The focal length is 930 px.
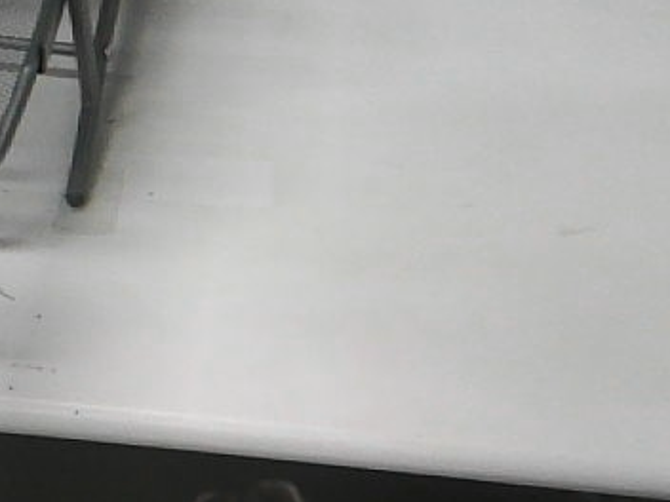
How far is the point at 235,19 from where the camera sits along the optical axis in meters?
0.531

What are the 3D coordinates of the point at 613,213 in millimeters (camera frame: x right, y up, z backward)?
(133, 17, -472)

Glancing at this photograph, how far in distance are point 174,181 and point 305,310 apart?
98 mm

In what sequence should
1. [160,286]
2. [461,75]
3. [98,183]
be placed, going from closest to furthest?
1. [160,286]
2. [98,183]
3. [461,75]

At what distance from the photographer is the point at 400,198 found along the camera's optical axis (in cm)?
46.7

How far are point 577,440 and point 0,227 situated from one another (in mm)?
278

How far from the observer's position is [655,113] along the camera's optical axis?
513 mm

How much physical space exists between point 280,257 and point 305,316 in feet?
0.112

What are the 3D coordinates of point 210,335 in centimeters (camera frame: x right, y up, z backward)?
(-5.6, -3.8, -41.4)

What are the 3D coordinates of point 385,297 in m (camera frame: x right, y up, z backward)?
(0.023, -0.021, -0.434)

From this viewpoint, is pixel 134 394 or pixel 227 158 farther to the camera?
pixel 227 158

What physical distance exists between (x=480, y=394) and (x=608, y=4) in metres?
0.264

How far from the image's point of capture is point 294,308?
1.397 feet

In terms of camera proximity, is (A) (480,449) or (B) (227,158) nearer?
(A) (480,449)

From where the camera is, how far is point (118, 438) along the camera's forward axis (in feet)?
1.277

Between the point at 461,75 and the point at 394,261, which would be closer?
the point at 394,261

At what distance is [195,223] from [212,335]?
0.063 meters

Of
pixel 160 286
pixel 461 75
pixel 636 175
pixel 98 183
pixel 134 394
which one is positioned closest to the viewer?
pixel 134 394

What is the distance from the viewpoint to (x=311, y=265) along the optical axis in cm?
44.1

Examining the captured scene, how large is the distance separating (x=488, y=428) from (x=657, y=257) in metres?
0.126

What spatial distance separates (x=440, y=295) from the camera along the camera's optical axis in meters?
0.437

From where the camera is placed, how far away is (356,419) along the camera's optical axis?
0.398 metres

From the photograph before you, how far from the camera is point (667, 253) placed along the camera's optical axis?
46.1 cm
